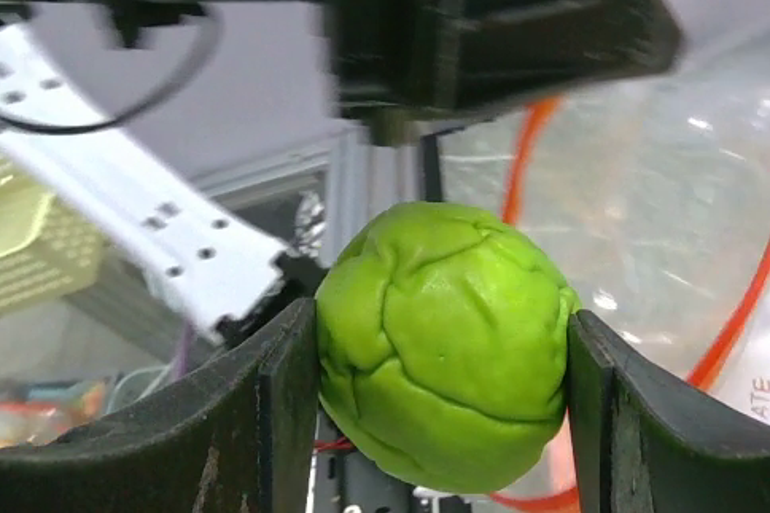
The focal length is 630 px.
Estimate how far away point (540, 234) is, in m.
0.507
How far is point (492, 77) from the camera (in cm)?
15.9
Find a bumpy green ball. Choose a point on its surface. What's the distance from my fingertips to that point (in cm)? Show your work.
Where the fingertips would meet: at (463, 314), depth ≈ 14.9 cm
Bumpy green ball: at (441, 346), depth ≈ 12.6 cm
Ahead = object depth − fingertip depth = 12.6 − 14.9 = -2.3 cm
Right of the fingertips ≈ -0.4 cm
Down from the fingertips ≈ 0.4 cm
Straight-line distance = √(ahead² + right² + down²) = √((-2.3)² + (-0.4)² + 0.4²) = 2.4 cm
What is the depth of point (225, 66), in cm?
57.8
